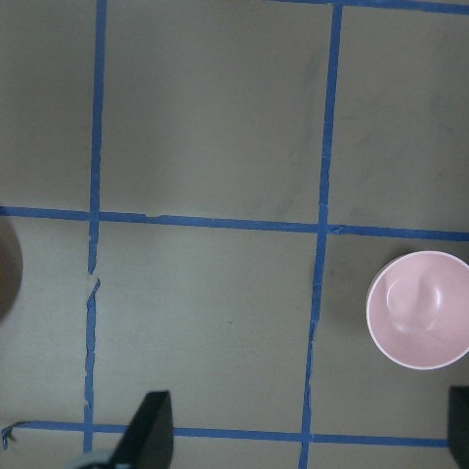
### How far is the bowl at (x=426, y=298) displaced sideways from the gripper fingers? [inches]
right by 6.0

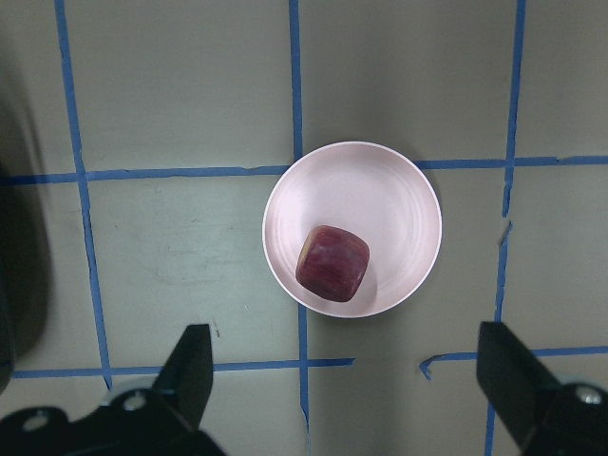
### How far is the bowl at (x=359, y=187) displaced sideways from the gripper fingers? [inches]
right by 1.3

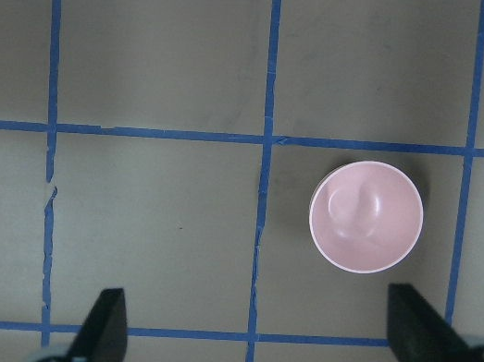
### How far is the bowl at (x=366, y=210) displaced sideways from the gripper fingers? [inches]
right by 6.0

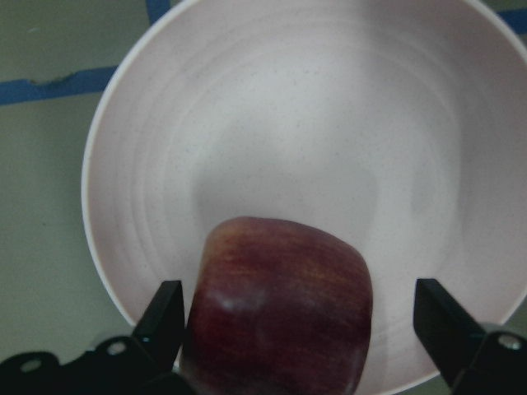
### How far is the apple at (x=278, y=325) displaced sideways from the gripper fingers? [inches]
left by 0.3

